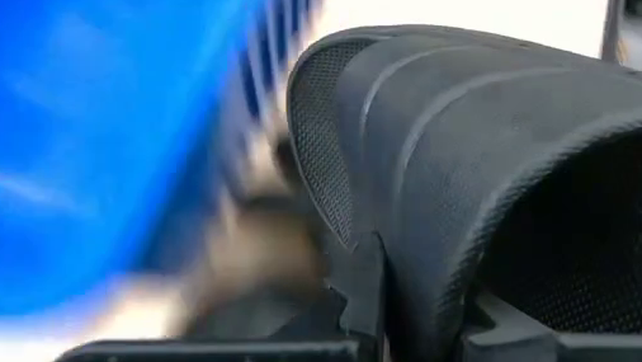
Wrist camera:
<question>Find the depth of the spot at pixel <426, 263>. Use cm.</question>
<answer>Roughly 7cm.</answer>
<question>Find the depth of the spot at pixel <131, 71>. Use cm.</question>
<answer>Roughly 40cm.</answer>
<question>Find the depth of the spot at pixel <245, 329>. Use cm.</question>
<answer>Roughly 30cm.</answer>
